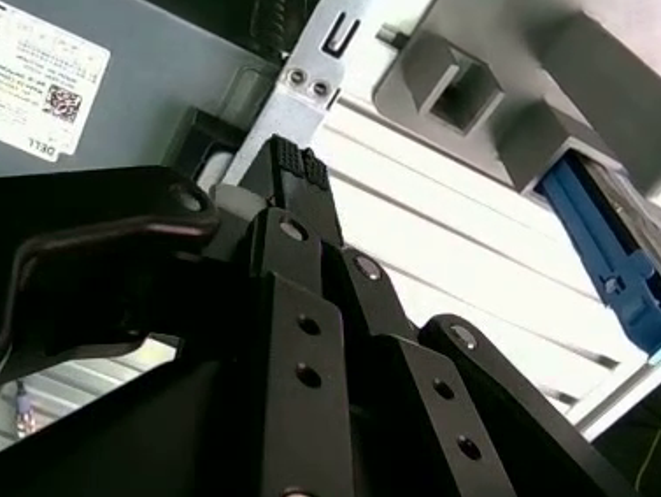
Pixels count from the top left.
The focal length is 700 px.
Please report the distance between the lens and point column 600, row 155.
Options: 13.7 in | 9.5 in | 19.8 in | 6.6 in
13.7 in
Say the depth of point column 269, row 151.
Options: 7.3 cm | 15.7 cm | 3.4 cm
15.7 cm
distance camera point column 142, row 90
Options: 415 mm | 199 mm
199 mm
